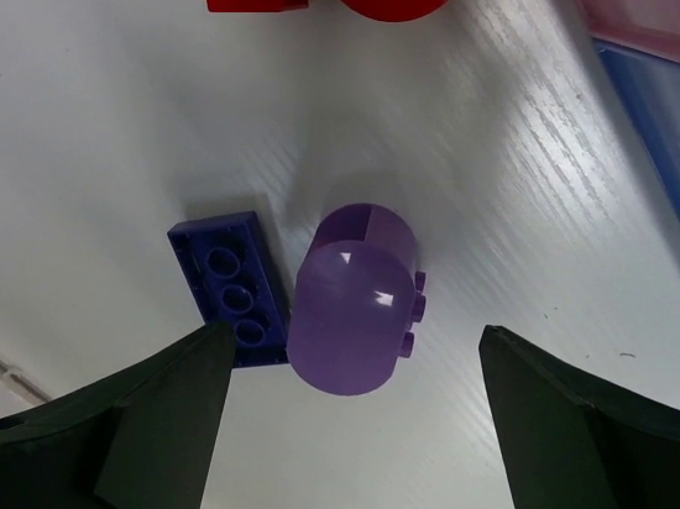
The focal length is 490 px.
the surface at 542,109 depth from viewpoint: 149 mm
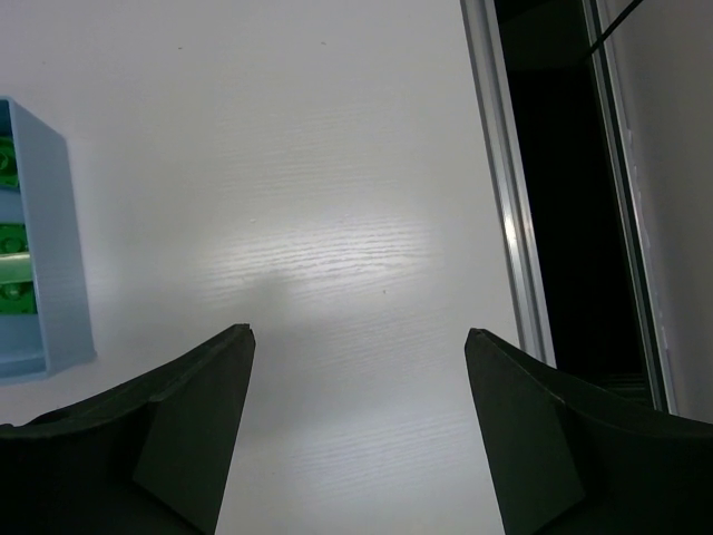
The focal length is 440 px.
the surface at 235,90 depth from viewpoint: 350 mm
